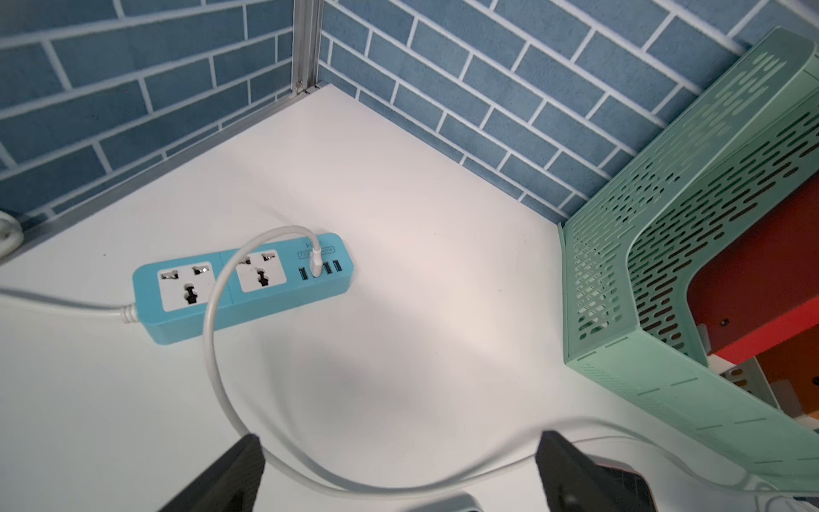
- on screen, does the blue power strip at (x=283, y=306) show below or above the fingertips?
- In the picture, the blue power strip at (x=283, y=306) is above the fingertips.
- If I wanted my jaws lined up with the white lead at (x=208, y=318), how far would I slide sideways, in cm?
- I'd say 11.3 cm to the left.
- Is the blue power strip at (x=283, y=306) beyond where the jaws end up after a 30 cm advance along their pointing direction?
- no
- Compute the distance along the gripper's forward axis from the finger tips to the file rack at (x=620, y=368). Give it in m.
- About 0.162 m, forward only.
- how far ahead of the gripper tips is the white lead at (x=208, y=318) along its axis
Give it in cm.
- Around 7.7 cm forward.
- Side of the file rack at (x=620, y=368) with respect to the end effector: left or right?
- Hmm, right.
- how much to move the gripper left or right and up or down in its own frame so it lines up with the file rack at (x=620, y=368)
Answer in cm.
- The gripper should go 23.0 cm to the right and 12.9 cm down.
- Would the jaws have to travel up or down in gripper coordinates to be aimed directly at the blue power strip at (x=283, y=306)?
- You'd move down.
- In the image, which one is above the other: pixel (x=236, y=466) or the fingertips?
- In the image, the fingertips are above pixel (x=236, y=466).
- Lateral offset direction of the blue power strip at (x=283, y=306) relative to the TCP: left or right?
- Left, that's it.
